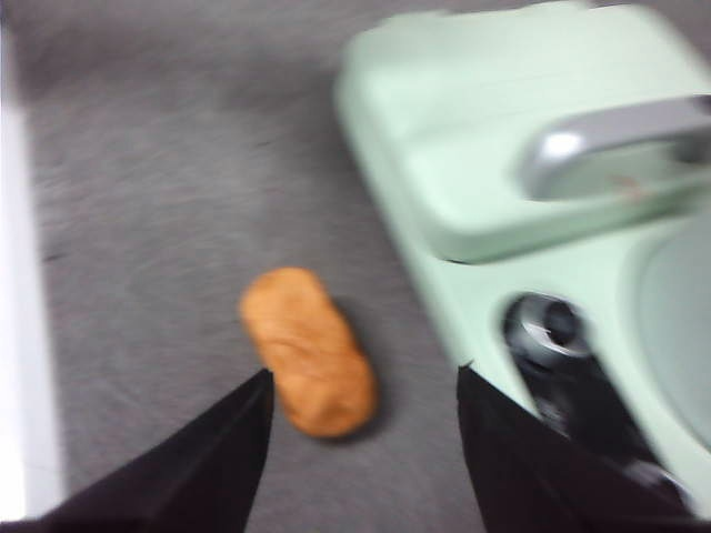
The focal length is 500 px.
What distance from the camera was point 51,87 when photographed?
0.37 metres

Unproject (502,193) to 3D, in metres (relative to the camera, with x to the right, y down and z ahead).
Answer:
(0.074, -0.038, 0.269)

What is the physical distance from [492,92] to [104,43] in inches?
12.14

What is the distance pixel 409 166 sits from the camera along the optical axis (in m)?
0.28

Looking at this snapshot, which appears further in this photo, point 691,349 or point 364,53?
point 364,53

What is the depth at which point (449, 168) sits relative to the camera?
0.28 metres

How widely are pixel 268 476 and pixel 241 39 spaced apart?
351 millimetres

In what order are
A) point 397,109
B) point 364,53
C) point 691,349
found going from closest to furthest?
point 691,349 → point 397,109 → point 364,53

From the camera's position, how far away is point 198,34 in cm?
42.4

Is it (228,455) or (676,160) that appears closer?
(228,455)

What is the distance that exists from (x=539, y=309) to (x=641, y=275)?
0.08m

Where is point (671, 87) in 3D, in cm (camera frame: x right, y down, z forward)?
(20.8, -12.1, 34.0)

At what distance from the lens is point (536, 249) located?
0.29 metres

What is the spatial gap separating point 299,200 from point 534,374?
0.20 m

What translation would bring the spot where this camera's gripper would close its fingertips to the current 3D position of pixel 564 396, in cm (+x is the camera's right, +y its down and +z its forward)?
(9.9, 3.6, 12.8)

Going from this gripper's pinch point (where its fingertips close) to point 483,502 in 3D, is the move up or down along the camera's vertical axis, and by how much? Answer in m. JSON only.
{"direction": "down", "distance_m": 0.019}

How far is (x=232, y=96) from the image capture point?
0.40m

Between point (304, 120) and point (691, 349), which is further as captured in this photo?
point (304, 120)

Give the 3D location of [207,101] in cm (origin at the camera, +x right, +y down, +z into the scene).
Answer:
(-12.1, -12.6, 38.8)

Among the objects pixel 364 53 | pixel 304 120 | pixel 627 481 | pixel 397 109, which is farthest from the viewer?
pixel 304 120

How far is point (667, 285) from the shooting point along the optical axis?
0.836 ft

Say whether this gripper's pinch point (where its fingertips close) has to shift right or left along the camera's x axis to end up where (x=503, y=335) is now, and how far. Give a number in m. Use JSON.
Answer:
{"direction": "right", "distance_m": 0.072}

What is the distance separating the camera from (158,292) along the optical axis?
0.30 meters

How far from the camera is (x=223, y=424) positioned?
0.09m

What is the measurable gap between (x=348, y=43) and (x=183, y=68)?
144 mm

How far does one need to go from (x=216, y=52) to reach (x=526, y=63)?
0.25 metres

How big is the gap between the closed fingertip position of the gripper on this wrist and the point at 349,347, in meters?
0.15
